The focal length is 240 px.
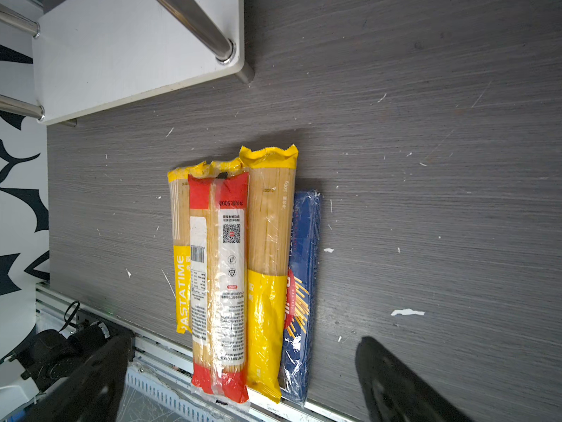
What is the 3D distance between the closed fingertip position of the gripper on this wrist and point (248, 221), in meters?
0.23

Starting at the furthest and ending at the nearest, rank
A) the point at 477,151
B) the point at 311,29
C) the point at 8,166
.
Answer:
the point at 8,166 > the point at 311,29 > the point at 477,151

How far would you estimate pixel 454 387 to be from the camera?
0.30 meters

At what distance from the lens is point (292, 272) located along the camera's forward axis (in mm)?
323

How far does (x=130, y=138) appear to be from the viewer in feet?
1.50

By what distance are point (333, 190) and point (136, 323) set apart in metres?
0.47

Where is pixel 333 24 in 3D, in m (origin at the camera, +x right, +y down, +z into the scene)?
(0.067, -0.231, 0.328)

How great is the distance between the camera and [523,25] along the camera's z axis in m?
0.27

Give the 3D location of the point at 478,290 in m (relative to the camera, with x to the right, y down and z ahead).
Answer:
(0.214, 0.082, 0.293)

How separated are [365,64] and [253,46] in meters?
0.17

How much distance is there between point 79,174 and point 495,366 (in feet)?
2.60

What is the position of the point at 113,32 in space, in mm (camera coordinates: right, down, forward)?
(-287, -285, 369)

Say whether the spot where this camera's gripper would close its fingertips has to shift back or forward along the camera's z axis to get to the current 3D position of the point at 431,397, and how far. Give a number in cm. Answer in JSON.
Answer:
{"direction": "back", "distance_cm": 2.5}

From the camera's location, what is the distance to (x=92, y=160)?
496mm

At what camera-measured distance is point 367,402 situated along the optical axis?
0.09 metres

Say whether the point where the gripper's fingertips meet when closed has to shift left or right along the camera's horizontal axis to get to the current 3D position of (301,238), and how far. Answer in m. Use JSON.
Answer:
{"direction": "right", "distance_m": 0.038}

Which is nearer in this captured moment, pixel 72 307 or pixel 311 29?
pixel 311 29

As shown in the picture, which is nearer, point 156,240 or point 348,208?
point 348,208

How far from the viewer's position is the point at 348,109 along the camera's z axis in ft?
1.07

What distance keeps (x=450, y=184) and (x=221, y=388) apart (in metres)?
0.37

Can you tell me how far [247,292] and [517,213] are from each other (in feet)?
1.01

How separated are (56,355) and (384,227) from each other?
0.57 meters

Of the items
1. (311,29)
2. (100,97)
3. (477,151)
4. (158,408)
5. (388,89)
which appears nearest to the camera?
(477,151)

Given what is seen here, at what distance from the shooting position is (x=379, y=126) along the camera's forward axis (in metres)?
0.32

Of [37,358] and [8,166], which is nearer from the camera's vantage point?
[37,358]

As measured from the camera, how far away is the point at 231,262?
0.30m

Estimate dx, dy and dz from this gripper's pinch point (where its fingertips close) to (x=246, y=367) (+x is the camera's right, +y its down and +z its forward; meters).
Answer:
(-0.036, 0.146, 0.220)
